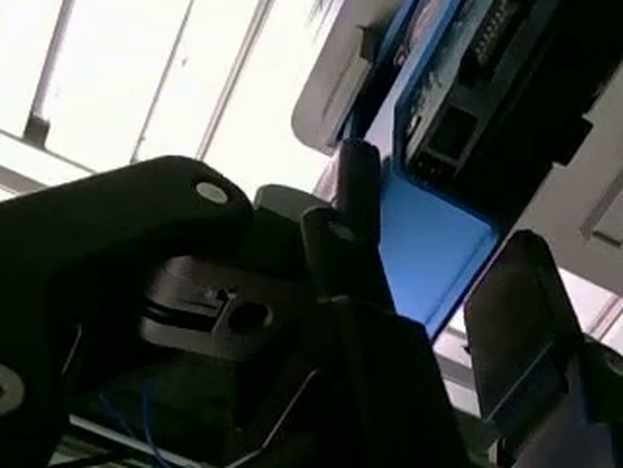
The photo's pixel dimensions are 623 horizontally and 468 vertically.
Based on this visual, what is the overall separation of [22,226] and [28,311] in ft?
0.049

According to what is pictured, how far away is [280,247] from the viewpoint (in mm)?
113

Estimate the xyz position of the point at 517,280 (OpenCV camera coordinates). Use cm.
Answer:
(3.7, 0.8, 13.5)

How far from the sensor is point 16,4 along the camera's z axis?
27.9cm

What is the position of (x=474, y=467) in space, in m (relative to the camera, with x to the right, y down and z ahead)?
(0.019, 0.026, 0.085)

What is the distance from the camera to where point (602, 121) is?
26.6 centimetres

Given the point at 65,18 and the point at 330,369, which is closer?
the point at 330,369

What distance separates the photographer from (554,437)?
109mm

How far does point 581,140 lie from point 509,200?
0.050 ft

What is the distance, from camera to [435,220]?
0.424 feet

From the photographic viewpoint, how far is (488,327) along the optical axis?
5.46 inches

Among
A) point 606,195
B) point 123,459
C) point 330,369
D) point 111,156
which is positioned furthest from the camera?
point 123,459

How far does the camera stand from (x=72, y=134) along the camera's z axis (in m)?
0.299

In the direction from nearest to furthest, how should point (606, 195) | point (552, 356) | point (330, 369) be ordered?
point (330, 369) → point (552, 356) → point (606, 195)

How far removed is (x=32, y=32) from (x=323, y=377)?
235mm

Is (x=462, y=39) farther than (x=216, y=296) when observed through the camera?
Yes

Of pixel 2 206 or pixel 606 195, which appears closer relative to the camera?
pixel 2 206

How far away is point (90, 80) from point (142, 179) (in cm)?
19.7

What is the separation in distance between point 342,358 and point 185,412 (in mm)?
1291

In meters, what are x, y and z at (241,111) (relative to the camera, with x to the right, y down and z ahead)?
(-0.025, -0.045, 0.289)

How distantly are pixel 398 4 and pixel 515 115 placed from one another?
144 millimetres

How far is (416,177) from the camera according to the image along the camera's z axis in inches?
5.09

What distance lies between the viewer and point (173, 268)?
102mm
